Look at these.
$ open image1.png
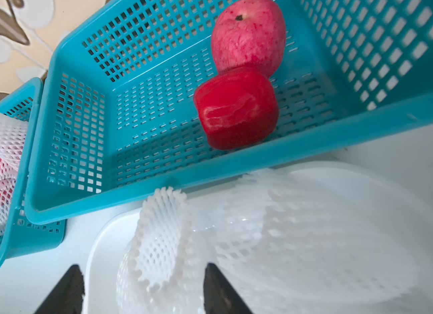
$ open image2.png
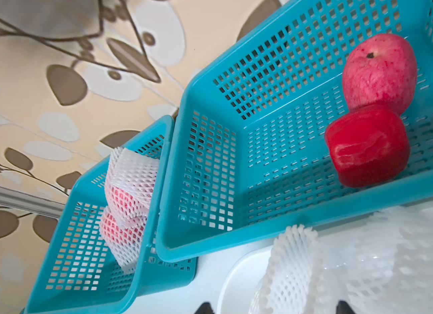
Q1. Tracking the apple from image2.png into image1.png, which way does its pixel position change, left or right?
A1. left

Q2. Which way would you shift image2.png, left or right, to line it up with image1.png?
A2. left

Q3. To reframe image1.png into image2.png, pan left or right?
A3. left

